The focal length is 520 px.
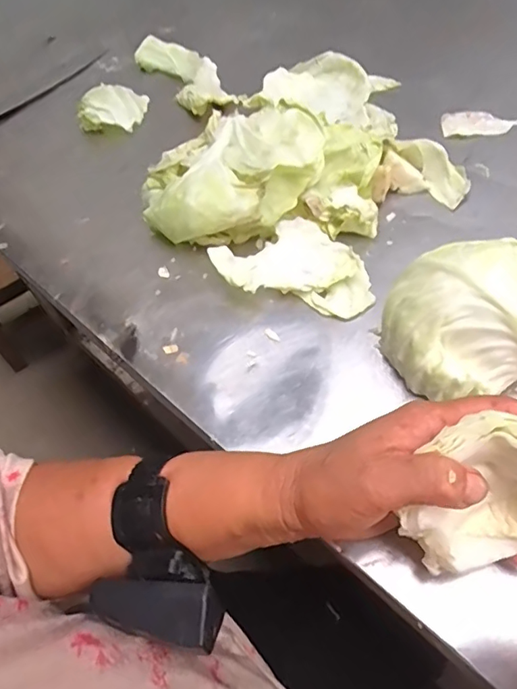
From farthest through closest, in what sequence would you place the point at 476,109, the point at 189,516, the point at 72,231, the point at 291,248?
the point at 476,109
the point at 72,231
the point at 291,248
the point at 189,516

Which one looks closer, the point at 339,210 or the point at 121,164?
the point at 339,210

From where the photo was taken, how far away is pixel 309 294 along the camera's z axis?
411 mm

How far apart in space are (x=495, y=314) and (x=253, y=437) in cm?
17.2

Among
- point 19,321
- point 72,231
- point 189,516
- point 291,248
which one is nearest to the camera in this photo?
point 189,516

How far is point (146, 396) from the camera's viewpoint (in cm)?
111.5

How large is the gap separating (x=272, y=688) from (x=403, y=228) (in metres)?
0.395

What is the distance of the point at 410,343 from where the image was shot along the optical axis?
34.2cm

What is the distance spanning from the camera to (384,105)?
57.8 cm

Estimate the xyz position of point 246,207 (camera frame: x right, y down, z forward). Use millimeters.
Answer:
(-10, -110, 420)

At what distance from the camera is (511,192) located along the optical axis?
0.479 m

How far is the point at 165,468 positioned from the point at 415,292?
0.196 metres

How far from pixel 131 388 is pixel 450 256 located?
34.44 inches

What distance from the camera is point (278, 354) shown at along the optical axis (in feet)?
1.265

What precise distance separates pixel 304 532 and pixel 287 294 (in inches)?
7.53

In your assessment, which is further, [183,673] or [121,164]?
[121,164]

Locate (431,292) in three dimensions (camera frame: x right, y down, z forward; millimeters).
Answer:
(111, -34, 334)

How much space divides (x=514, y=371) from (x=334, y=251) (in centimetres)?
16.9

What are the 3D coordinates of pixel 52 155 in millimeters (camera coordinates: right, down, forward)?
(-226, -207, 572)

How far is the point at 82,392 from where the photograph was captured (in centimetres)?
146.7

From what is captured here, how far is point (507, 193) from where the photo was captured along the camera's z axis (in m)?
0.478

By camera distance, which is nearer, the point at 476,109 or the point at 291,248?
the point at 291,248

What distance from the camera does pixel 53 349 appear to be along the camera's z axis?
4.548 ft
